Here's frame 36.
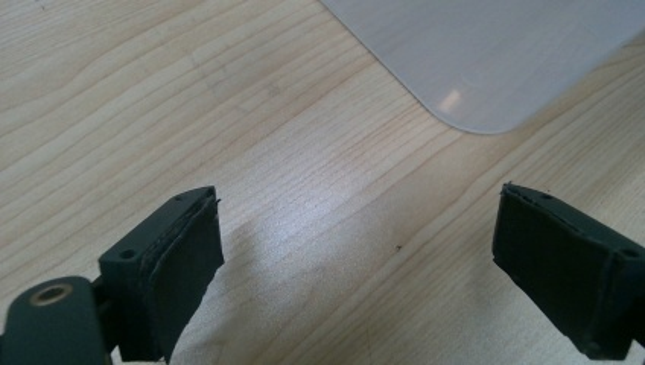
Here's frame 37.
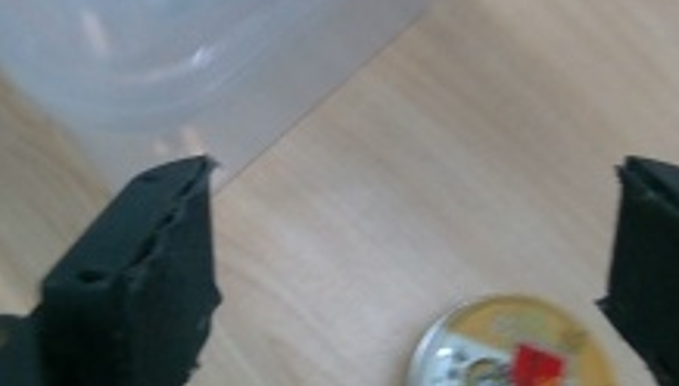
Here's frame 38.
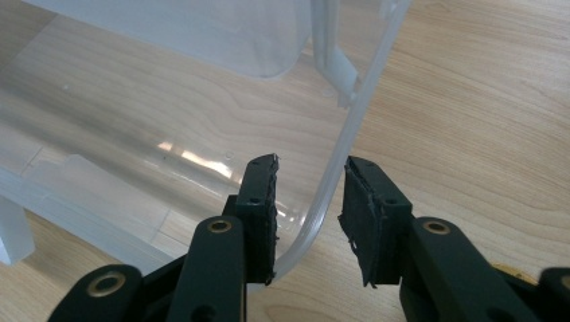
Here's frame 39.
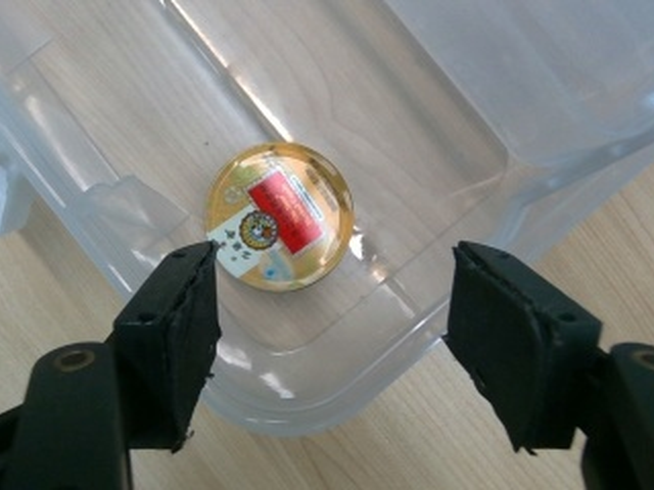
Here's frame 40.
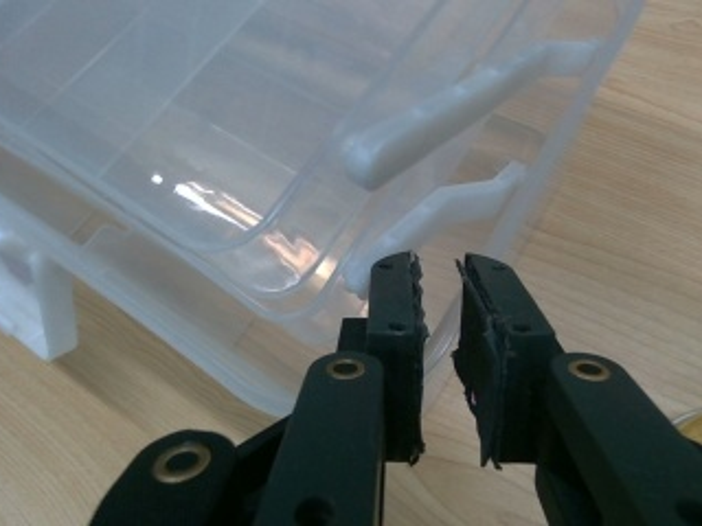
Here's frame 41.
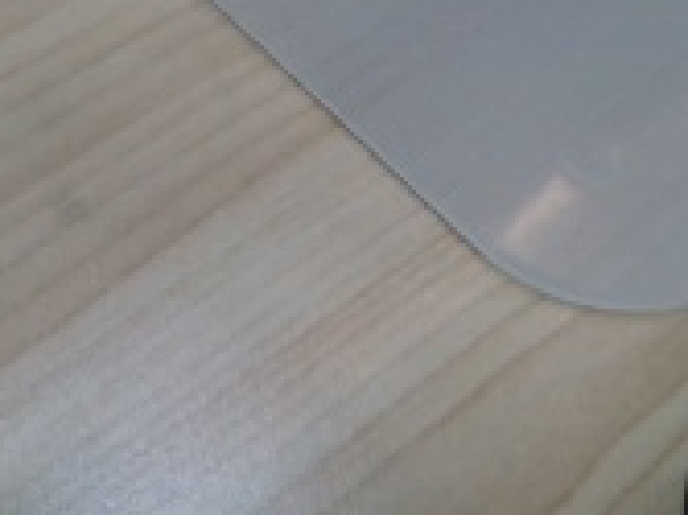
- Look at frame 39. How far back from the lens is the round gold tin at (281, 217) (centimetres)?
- 20.6 centimeters.
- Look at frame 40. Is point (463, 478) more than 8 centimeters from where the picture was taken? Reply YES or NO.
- YES.
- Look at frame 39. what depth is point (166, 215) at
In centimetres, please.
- 22.5 centimeters.
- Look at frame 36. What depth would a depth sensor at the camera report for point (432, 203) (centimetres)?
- 12.4 centimeters.
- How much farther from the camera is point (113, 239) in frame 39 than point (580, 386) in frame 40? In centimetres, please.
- 15.6 centimeters.
